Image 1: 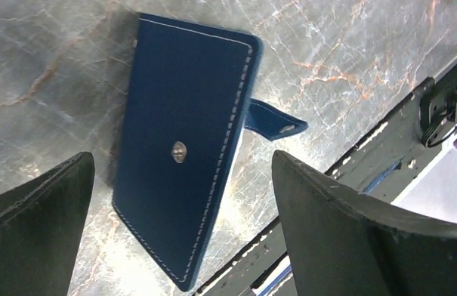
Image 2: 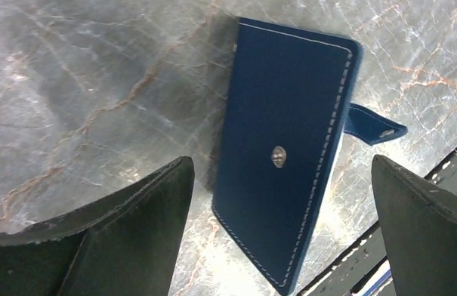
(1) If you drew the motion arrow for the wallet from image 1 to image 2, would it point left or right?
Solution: right
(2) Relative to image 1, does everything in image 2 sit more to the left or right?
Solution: right
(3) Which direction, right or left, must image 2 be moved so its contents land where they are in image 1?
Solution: left
